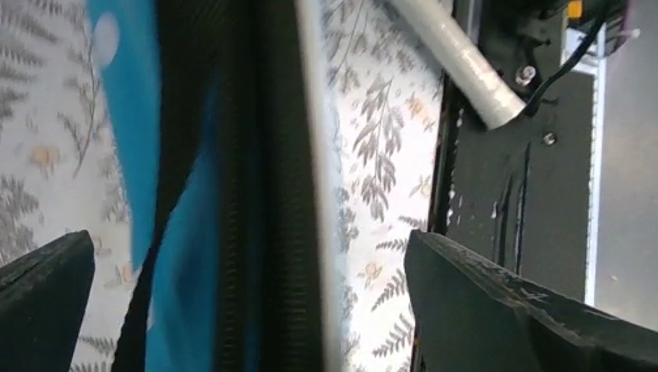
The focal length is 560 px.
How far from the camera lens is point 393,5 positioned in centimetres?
44.3

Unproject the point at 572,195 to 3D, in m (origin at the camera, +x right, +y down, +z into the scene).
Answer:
(0.186, 0.007, 0.462)

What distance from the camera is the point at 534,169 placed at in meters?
0.454

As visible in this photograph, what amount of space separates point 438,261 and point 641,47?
1.573 ft

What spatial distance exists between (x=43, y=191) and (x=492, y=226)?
1.039 feet

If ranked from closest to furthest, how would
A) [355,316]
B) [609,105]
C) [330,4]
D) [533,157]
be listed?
[355,316]
[330,4]
[533,157]
[609,105]

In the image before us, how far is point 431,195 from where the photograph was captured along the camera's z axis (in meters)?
0.430

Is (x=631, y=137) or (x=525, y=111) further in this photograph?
(x=631, y=137)

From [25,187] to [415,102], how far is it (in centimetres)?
28.1

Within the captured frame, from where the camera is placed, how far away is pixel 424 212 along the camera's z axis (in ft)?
1.379

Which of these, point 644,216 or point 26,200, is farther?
point 644,216

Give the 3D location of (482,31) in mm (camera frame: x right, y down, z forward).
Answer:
(119, -121, 458)

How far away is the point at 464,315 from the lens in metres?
0.112

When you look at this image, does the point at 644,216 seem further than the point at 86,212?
Yes

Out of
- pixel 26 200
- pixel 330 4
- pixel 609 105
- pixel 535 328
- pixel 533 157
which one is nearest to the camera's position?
pixel 535 328

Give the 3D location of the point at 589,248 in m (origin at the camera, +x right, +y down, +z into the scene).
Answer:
(0.198, 0.048, 0.459)

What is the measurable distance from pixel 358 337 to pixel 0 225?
24.1cm

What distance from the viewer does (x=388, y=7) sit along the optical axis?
0.442 m

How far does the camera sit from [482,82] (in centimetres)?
42.8

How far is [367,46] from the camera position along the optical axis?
429mm

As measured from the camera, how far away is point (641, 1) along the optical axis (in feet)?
1.733

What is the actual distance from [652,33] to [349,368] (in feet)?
1.305

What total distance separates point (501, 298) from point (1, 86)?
341 mm
